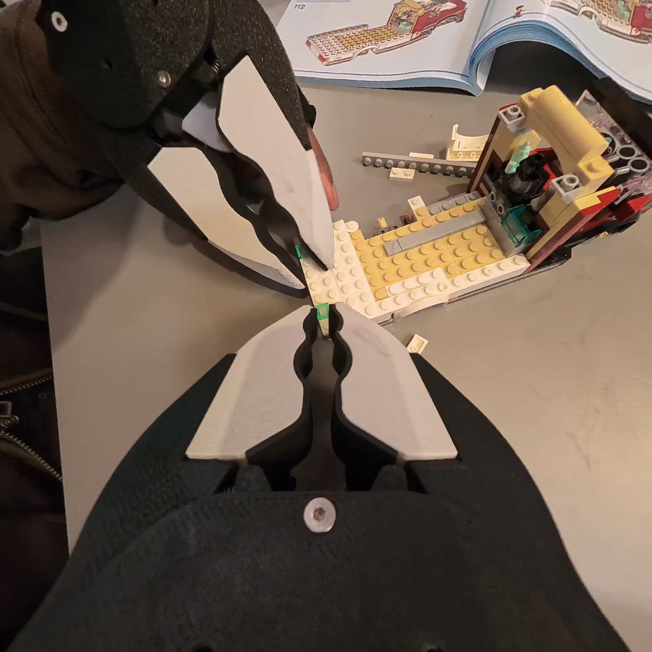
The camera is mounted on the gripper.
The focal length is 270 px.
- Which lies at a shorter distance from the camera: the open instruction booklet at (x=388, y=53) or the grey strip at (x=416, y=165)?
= grey strip
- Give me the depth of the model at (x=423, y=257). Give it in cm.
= 15.1
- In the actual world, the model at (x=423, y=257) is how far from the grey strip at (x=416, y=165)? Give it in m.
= 0.081
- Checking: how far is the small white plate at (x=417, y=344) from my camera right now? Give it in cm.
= 15.4
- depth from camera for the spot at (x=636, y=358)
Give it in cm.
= 13.8
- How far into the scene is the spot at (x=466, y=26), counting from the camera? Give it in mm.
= 210
